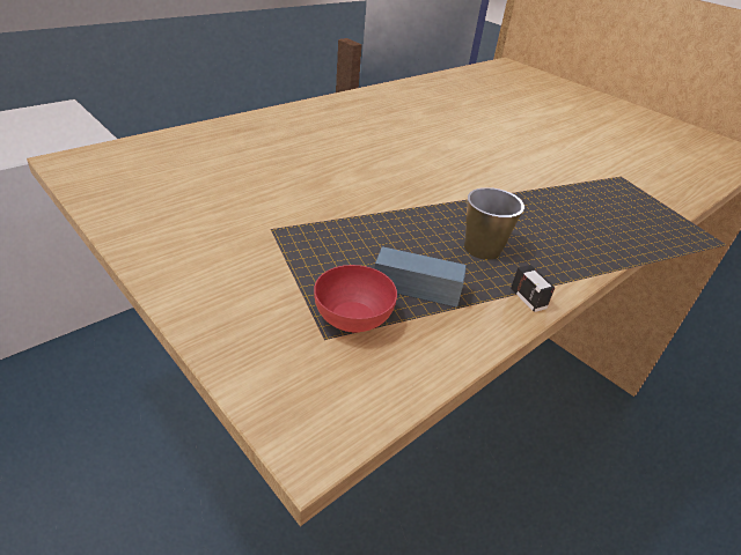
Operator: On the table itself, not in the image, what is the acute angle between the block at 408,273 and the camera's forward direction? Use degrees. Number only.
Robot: 80
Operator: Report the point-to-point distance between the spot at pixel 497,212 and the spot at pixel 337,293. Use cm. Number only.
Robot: 28.3
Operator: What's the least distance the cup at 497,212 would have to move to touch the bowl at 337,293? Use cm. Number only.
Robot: 16.9
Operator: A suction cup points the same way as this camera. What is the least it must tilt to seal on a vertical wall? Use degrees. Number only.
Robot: 38
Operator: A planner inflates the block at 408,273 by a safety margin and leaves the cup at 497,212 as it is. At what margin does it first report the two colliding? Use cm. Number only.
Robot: 7.7
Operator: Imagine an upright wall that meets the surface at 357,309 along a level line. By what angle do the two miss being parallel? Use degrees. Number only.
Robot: 89
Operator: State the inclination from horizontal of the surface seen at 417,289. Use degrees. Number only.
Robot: 90
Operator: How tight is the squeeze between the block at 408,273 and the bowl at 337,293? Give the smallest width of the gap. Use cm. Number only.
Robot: 1.5
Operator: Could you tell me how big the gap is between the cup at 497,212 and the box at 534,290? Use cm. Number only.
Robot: 5.9
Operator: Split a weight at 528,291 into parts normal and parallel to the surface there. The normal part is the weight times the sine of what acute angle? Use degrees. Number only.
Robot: 0
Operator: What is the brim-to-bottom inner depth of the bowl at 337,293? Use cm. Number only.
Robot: 4.1
